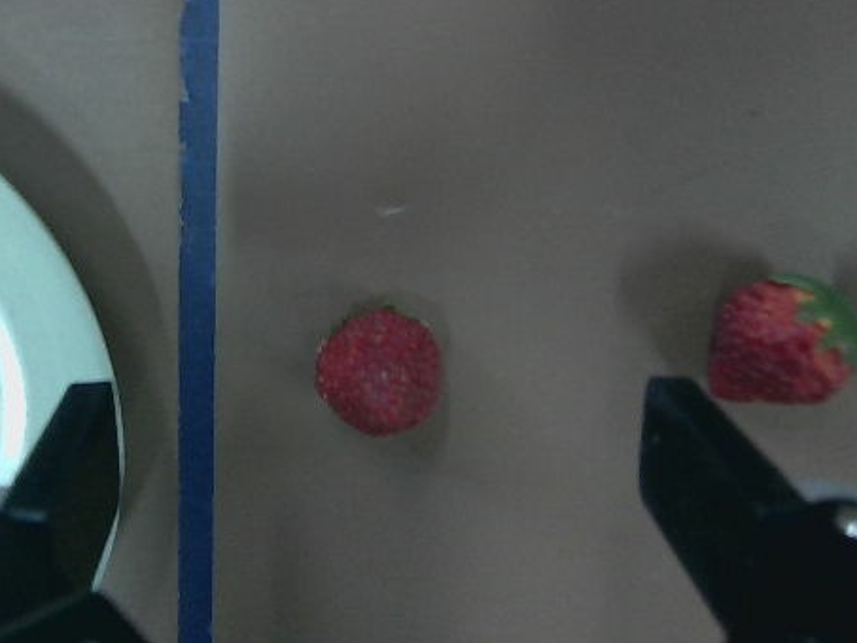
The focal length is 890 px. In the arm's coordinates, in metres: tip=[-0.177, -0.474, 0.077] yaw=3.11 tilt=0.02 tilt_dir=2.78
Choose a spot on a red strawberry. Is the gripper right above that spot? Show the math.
Red strawberry: pixel (381, 360)
Where the gripper would land: (357, 281)
Gap right in the image ≈ 0.004 m
Gap up in the image ≈ -0.011 m
Image right, in the arm's axes = (cos(yaw), sin(yaw)) = (cos(3.11), sin(3.11)) = (-1.000, 0.032)
Image up, in the arm's axes = (-sin(yaw), cos(yaw)) = (-0.032, -1.000)
Move = gap right * image right + gap up * image up = 0.004 * (-1.000, 0.032) + (-0.011) * (-0.032, -1.000) = (-0.004, 0.011) m
Target = tip + move = (-0.177, -0.474) + (-0.004, 0.011) = (-0.181, -0.463) m
Distance to move = sqrt((-0.004)^2 + 0.011^2) = 0.012 m
Lined up (within 0.02 m)? 0.012 < 0.02, so yes
